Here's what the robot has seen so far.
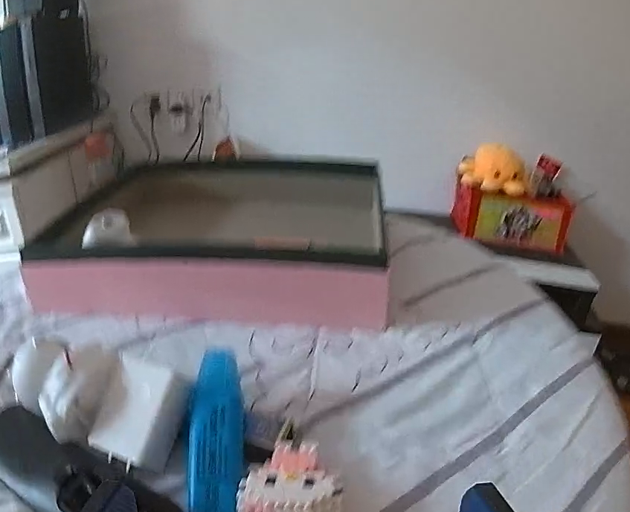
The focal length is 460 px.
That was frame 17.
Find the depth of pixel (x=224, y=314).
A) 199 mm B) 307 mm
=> B
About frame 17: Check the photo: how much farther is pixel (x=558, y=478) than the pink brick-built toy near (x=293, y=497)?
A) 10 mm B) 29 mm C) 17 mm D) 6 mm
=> B
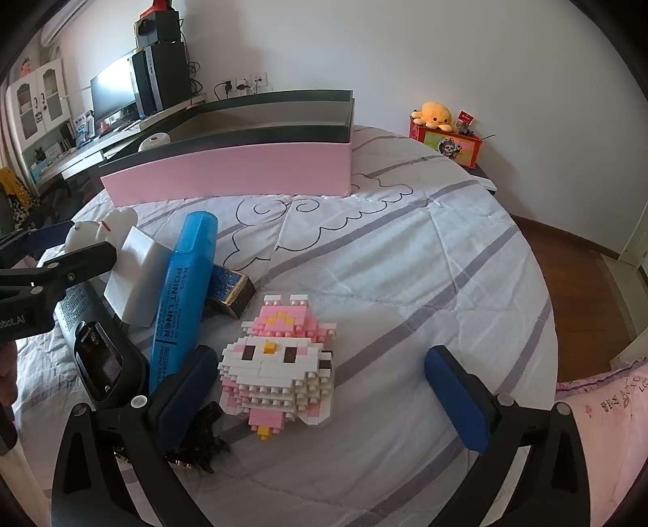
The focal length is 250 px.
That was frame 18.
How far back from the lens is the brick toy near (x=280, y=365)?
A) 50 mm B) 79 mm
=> B
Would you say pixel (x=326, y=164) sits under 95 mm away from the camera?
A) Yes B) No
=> B
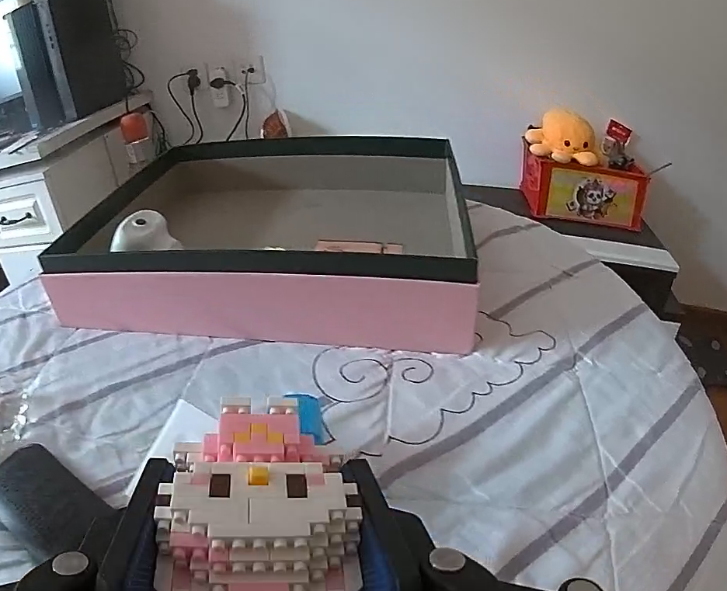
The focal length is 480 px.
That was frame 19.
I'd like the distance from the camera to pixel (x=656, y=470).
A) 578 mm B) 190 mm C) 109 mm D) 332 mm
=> B
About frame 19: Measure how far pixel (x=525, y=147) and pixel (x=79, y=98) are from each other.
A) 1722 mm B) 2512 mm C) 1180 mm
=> C
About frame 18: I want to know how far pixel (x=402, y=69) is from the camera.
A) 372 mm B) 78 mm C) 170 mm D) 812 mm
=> D
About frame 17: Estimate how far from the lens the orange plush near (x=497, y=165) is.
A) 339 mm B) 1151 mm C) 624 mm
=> B
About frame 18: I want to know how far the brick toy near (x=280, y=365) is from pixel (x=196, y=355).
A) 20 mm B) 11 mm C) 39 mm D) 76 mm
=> C
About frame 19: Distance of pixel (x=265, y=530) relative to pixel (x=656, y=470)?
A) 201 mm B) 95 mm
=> A
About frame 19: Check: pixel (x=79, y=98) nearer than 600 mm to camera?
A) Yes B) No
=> B
